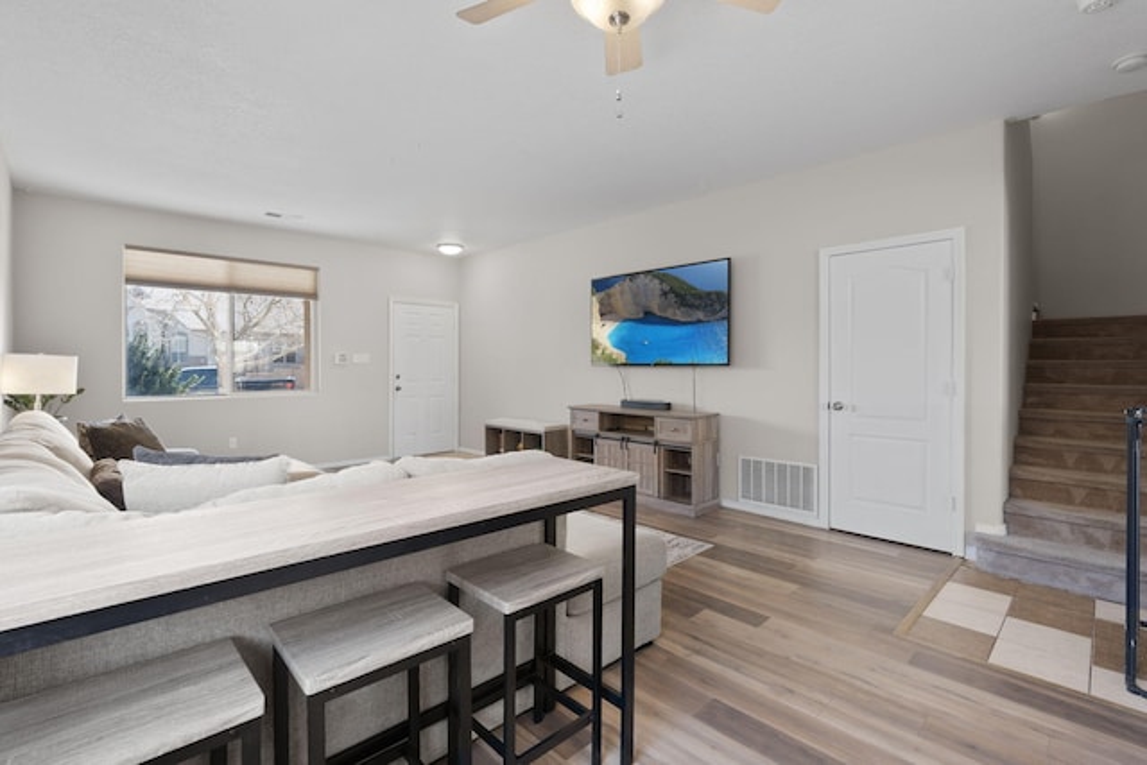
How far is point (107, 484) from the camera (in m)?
2.293
